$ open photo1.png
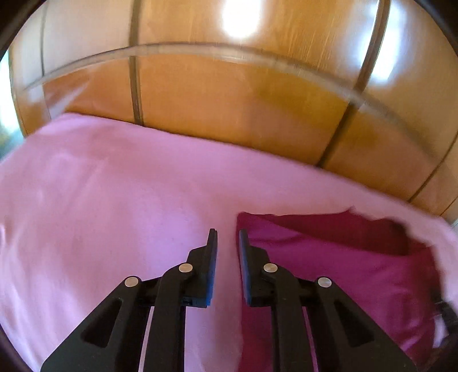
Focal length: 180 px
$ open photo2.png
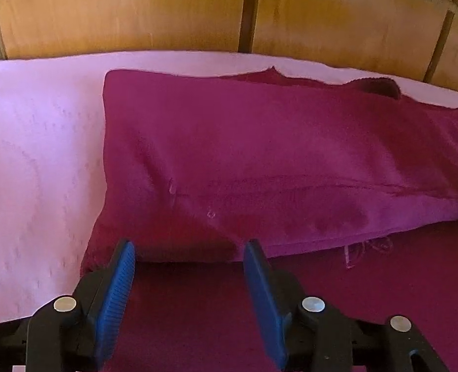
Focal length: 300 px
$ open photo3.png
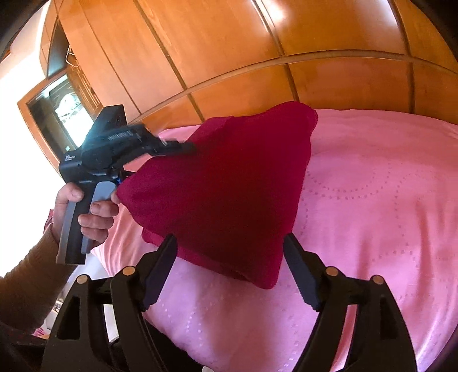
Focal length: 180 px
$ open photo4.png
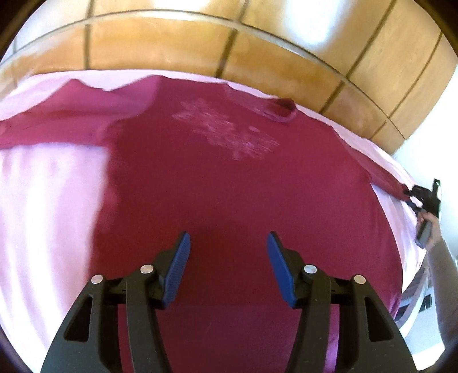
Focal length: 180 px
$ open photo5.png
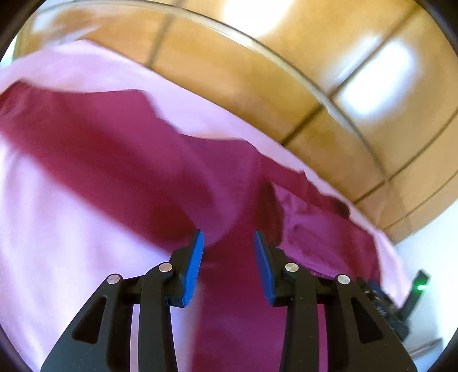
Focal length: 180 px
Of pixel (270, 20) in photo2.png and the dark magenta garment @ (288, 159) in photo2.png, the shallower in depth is the dark magenta garment @ (288, 159) in photo2.png.
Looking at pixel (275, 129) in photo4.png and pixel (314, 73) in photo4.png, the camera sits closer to pixel (275, 129) in photo4.png.
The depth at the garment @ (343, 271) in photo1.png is 14cm.
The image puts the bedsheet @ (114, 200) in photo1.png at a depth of 18cm.
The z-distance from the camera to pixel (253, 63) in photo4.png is 37cm.
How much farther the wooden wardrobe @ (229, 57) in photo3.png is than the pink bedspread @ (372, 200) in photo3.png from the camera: 25cm.
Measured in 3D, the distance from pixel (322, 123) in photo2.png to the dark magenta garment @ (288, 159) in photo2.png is 5cm.
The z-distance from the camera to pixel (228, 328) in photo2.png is 13cm.
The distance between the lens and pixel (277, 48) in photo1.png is 19cm.
